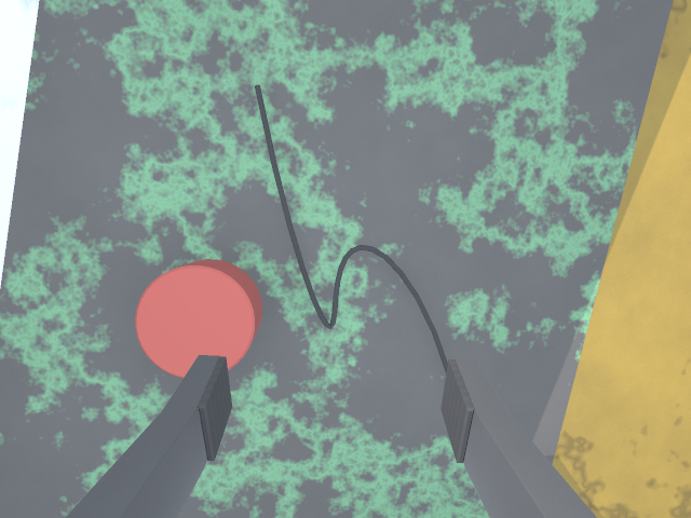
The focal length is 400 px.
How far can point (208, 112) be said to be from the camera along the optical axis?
215 mm

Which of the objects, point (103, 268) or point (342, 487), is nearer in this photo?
point (103, 268)

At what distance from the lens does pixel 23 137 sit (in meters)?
0.21

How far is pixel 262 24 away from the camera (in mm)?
213

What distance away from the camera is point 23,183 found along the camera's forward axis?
0.21m

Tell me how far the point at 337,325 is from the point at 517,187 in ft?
0.43

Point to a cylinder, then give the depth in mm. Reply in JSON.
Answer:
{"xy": [198, 315], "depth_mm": 194}

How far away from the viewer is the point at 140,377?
0.743 ft

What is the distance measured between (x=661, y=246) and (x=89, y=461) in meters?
0.36

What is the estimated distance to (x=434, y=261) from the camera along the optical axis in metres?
0.23

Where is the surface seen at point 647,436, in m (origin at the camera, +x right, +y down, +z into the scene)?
(0.193, 0.113, 0.256)

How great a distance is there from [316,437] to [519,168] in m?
0.20

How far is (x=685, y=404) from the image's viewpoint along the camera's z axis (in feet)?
0.84

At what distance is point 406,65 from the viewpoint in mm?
221

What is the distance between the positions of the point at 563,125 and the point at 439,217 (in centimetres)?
8.9

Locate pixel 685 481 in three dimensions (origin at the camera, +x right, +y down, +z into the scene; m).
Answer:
(0.222, 0.146, 0.262)

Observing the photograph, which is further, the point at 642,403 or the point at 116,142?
the point at 642,403

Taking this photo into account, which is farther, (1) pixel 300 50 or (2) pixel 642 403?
(2) pixel 642 403
